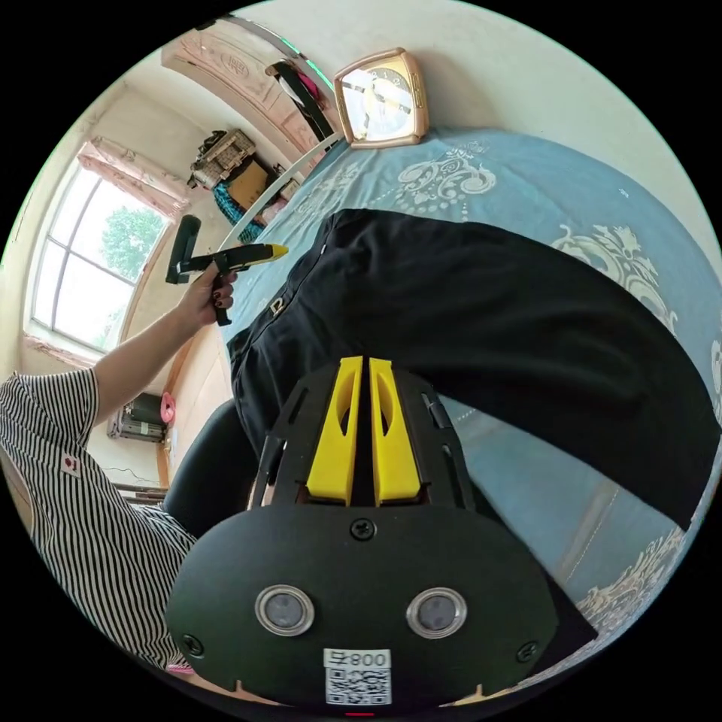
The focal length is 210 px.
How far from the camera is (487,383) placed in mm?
223

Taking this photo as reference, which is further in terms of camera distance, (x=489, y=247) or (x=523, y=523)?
(x=489, y=247)

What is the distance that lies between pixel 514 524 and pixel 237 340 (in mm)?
644

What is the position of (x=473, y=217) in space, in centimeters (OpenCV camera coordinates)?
(19.0, -26.2, 28.5)

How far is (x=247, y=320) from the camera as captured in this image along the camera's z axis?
528 mm

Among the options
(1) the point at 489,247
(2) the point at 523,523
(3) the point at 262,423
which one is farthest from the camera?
(3) the point at 262,423

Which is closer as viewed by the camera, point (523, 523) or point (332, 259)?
point (523, 523)

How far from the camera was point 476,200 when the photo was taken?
0.290m

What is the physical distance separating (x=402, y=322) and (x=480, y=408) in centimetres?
15.5

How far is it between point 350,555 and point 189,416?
3108 mm

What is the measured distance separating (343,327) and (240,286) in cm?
55.7

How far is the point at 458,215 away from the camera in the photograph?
30.1 cm

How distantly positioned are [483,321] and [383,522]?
26.3cm

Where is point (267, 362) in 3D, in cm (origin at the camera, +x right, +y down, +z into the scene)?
(-19.5, -1.2, 39.7)

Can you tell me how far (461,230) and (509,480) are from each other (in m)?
0.363

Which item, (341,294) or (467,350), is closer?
(467,350)

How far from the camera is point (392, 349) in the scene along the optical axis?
0.287 metres

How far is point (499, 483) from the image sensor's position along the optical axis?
18.8 cm

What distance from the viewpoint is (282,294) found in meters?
0.459

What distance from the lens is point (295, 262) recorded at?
19.63 inches

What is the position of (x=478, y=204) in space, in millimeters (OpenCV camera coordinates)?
(209, -298, 285)

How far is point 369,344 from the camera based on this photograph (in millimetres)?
305

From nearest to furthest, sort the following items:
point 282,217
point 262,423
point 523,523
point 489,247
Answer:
point 523,523 → point 489,247 → point 262,423 → point 282,217
